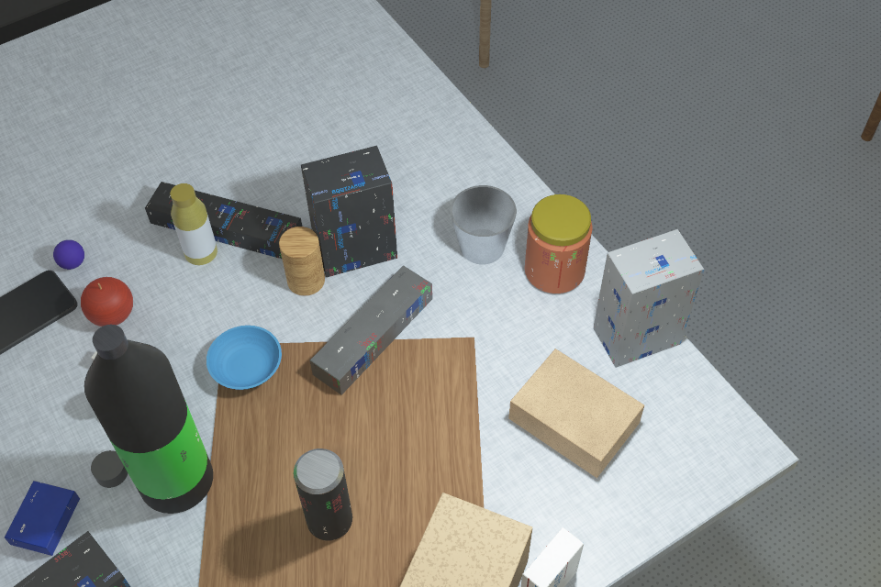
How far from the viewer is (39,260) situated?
4.917 feet

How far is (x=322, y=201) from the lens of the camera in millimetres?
1350

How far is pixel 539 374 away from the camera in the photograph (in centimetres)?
133.5

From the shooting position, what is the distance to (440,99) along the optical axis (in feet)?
5.451

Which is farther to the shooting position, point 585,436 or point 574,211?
point 574,211

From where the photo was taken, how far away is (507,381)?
4.537 feet

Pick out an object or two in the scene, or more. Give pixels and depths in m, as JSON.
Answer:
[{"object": "ball", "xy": [69, 254], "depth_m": 1.459}, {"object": "box", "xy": [372, 329], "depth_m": 1.382}]

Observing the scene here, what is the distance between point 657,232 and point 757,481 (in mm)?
1389

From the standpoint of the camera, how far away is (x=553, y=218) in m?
1.379

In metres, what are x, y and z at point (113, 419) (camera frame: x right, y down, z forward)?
(-0.324, 0.125, 1.099)

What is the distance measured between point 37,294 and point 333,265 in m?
0.391

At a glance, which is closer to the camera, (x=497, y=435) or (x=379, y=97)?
(x=497, y=435)

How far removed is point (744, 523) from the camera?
7.261 feet

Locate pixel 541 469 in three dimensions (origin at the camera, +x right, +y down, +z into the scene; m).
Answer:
(0.120, 0.208, 1.314)

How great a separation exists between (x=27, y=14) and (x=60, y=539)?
1.888 metres

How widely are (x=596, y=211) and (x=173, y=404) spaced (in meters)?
1.697

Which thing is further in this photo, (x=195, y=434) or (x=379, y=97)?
(x=379, y=97)

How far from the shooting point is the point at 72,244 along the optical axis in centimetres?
146.6
